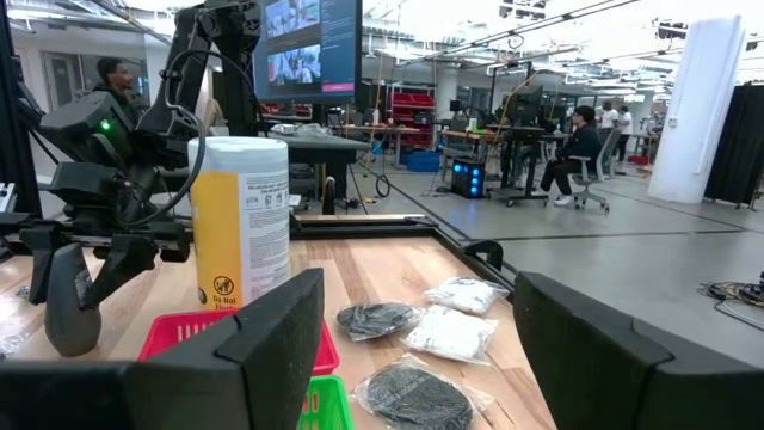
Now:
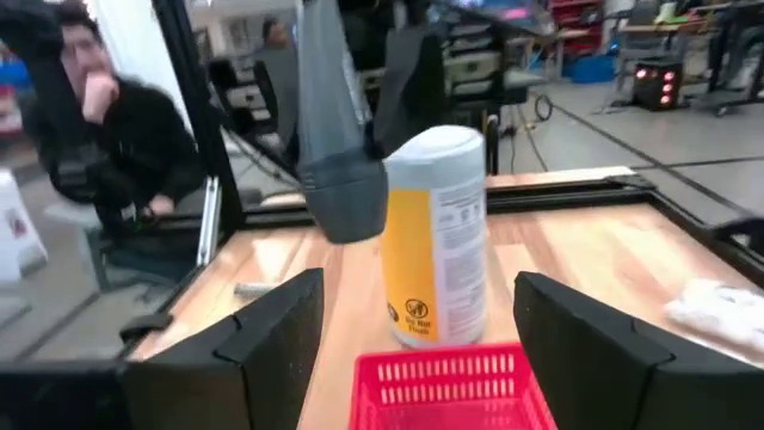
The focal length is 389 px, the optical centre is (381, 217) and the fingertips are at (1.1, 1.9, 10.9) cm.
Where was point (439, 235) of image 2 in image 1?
[246, 215]
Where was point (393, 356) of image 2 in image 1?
[193, 316]
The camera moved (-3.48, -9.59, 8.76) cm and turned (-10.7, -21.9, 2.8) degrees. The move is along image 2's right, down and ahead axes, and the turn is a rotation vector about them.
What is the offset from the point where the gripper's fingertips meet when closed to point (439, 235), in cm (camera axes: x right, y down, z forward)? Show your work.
In image 1: (246, 215)
Lens distortion: small
Corrected for the turn = (246, 215) rotated by (10.7, 21.9, -2.8) degrees = (397, 146)
Shift in y = 146 - 235 = -89 px
Pixels from centre = 146 - 217 = -71 px
Depth = (focal length * move down - pixels from centre * move ahead) / shift = (389 * (-9.59) - (-71) * 8.76) / (-89) = (-3730.51 - (-621.96)) / (-89) = -3108.55 / (-89) = 34.9 cm
Right of the camera = (x - centre x) * depth / focal length = (439 - 381) * 34.9 / 389 = 5.2 cm
Down from the camera = (y - centre y) * depth / focal length = (235 - 217) * 34.9 / 389 = 1.6 cm
Offset = (right, down, depth) - fingertips = (5.2, 1.6, 34.9) - (1.1, 1.9, 10.9) = (4.1, -0.3, 24.0) cm
Between the fingers? no
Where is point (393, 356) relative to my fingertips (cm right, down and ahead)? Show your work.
In image 1: (193, 316)
Lens distortion: small
Corrected for the turn = (193, 316) rotated by (10.7, 21.9, -2.8) degrees = (360, 239)
Shift in y = 239 - 356 = -117 px
Pixels from centre = 239 - 217 = 22 px
Depth = (focal length * move down - pixels from centre * move ahead) / shift = (389 * (-9.59) - 22 * 8.76) / (-117) = (-3730.51 - 192.72) / (-117) = -3923.23 / (-117) = 33.5 cm
Right of the camera = (x - centre x) * depth / focal length = (393 - 381) * 33.5 / 389 = 1.0 cm
Down from the camera = (y - centre y) * depth / focal length = (356 - 217) * 33.5 / 389 = 12.0 cm
Offset = (right, down, depth) - fingertips = (1.0, 12.0, 33.5) - (1.1, 1.9, 10.9) = (-0.1, 10.1, 22.6) cm
Between the fingers? no
